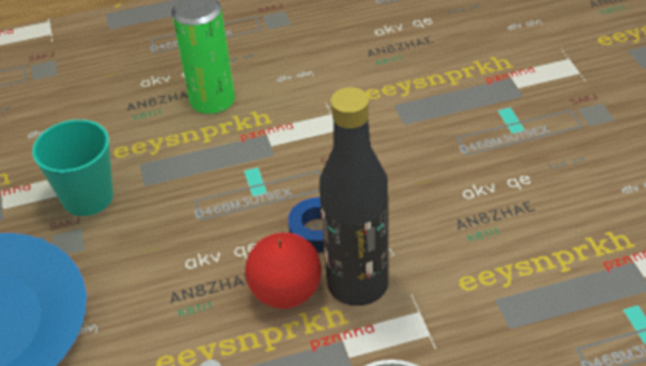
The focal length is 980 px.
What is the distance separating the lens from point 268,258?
890 mm

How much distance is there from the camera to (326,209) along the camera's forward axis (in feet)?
2.778

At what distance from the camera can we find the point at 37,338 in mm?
912

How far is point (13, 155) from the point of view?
3.603 feet

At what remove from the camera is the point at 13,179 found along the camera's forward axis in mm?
1071

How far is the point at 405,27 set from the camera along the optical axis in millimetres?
1224

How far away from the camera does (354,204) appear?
0.826m

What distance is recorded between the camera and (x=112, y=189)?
1.033m

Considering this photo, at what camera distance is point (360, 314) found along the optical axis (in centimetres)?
91.9

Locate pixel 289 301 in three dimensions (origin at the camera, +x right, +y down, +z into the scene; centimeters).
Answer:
(-3.0, 10.9, 89.6)
